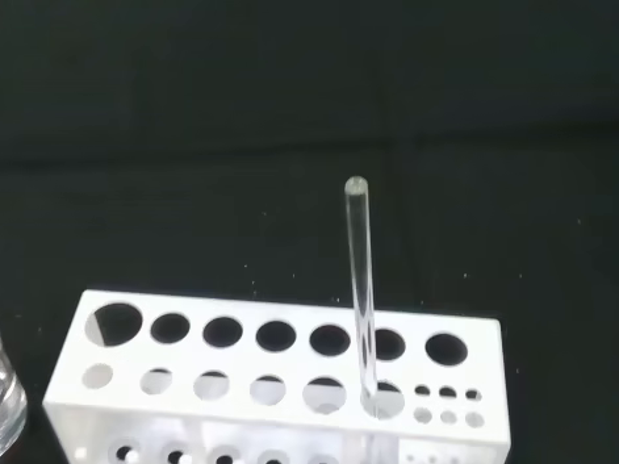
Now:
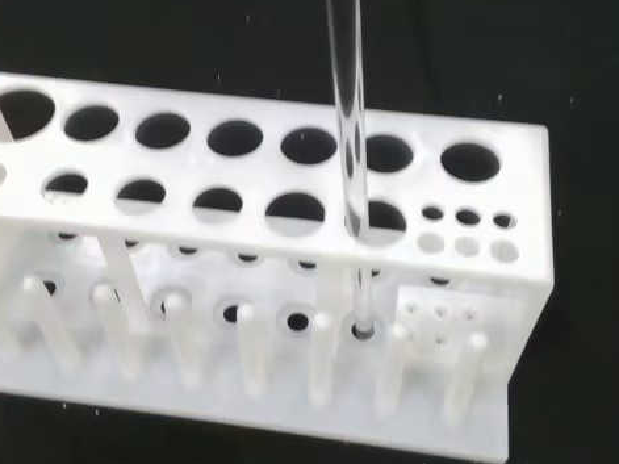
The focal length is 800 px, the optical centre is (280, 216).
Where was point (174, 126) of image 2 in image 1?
[228, 325]
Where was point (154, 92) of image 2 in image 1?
[214, 301]
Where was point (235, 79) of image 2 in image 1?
[259, 269]
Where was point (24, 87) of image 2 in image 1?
[118, 301]
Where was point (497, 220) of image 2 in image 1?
[468, 394]
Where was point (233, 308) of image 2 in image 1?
[274, 462]
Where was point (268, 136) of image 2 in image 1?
[300, 333]
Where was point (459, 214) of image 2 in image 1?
[441, 391]
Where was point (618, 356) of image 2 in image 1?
out of view
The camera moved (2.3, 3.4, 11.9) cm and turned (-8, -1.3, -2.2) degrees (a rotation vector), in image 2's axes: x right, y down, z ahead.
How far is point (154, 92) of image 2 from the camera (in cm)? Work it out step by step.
Match in image 1: (214, 301)
Lens distortion: small
Without the rotation = (214, 301) rotated by (8, 1.3, 2.2) degrees = (231, 187)
Shift in y = 187 - 92 = 95 px
Pixels from centre = 187 - 216 = -29 px
Depth = (focal length × move down - pixels from centre × move ahead) / shift = (800 × 3.4 - (-29) × 11.9) / 95 = (2720 - (-345.1)) / 95 = 3065.1 / 95 = 32.3 cm
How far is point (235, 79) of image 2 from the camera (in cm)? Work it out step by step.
Match in image 1: (259, 269)
Lens distortion: small
Without the rotation = (259, 269) rotated by (8, 1.3, 2.2) degrees = (277, 157)
Shift in y = 157 - 79 = 78 px
Pixels from centre = 157 - 216 = -59 px
Depth = (focal length × move down - pixels from centre × move ahead) / shift = (800 × 3.4 - (-59) × 11.9) / 78 = (2720 - (-702.1)) / 78 = 3422.1 / 78 = 43.9 cm
